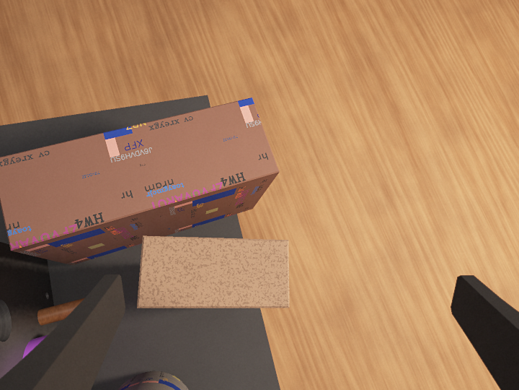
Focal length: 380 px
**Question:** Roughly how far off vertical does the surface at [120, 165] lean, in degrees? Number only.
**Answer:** 90

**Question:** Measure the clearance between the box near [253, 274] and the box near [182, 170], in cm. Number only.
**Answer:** 2

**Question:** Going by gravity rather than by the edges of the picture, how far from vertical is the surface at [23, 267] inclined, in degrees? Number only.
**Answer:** 0

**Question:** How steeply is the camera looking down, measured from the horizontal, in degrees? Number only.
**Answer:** 73

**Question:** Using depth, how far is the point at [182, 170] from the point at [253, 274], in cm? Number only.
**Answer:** 9

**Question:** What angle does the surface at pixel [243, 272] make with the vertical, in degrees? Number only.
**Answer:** 90

